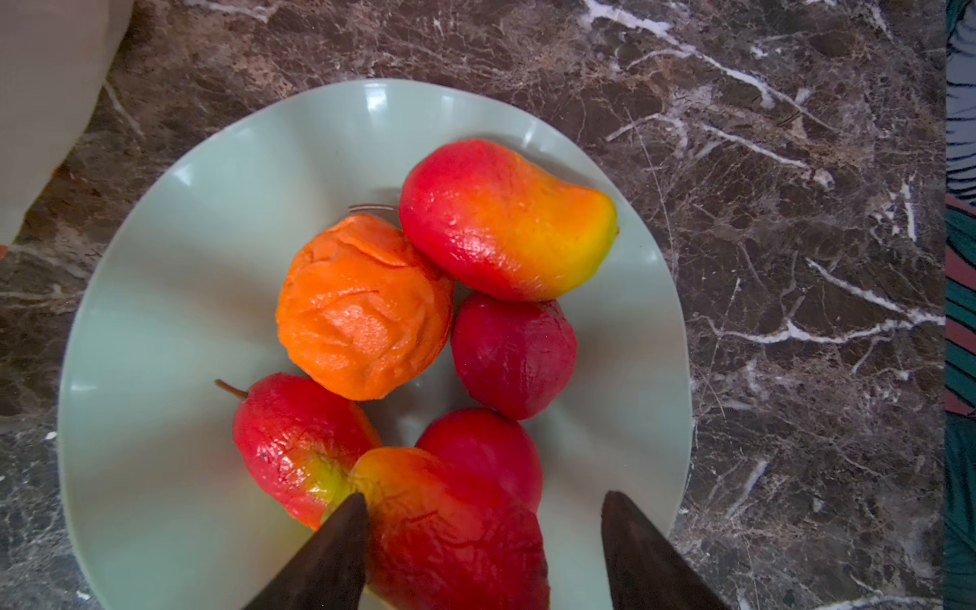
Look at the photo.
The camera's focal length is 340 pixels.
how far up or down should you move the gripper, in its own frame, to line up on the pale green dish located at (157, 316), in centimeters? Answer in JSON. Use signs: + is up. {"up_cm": 3.1}
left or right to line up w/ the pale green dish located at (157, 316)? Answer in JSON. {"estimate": "left"}
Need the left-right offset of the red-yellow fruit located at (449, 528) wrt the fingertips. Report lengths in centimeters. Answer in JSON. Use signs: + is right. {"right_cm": -0.9}
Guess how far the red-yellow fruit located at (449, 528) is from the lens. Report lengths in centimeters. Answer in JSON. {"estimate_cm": 8.4}
